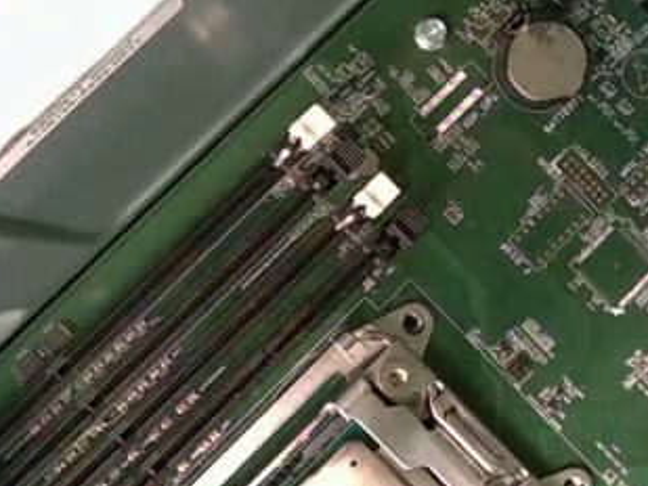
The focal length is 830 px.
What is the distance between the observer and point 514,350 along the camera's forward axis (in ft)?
0.665

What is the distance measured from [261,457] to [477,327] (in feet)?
0.197

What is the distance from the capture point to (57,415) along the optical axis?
7.48 inches

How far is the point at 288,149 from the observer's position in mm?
191

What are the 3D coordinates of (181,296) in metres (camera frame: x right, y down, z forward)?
(-0.033, 0.012, 0.192)

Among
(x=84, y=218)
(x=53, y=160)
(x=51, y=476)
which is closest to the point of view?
(x=53, y=160)

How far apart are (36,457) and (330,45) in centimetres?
11.9

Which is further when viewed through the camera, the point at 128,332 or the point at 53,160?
the point at 128,332

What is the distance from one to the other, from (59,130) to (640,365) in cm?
16.0

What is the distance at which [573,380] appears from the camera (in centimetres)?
20.4

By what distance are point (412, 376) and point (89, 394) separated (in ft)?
0.245

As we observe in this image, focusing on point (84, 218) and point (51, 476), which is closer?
point (84, 218)

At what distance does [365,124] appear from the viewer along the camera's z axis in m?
0.200

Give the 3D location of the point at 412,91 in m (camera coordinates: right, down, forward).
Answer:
(0.021, -0.037, 0.201)

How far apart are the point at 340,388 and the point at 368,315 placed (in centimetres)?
1.8

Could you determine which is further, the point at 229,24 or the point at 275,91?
the point at 275,91

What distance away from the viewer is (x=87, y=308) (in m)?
0.192

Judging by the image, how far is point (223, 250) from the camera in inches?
7.61

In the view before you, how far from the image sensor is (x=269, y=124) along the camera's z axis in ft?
0.643

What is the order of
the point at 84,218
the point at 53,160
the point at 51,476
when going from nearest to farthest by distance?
the point at 53,160 → the point at 84,218 → the point at 51,476

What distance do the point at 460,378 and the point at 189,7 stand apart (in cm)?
12.8

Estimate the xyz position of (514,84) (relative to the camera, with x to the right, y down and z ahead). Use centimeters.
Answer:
(4.5, -3.8, 19.9)

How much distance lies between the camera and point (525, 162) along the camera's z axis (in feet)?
0.668
